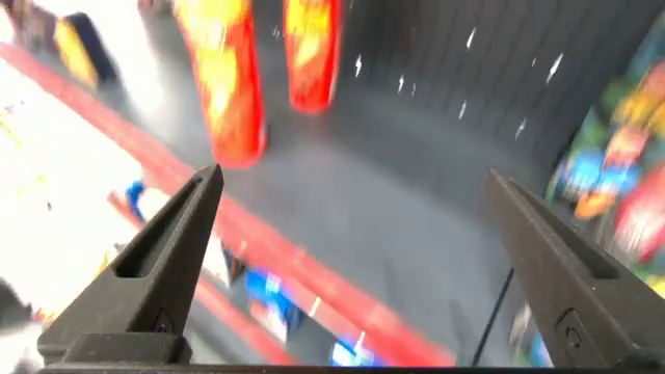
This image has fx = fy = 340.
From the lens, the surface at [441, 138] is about 43.5 centimetres away.
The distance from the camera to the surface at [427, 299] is 29.3 centimetres.
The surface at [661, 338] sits 6.5 centimetres from the camera.
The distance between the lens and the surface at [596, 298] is 7.3 centimetres.
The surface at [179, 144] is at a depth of 40.9 centimetres.
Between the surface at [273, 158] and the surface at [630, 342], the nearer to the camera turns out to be the surface at [630, 342].
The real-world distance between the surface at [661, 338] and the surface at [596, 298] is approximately 1.1 centimetres.
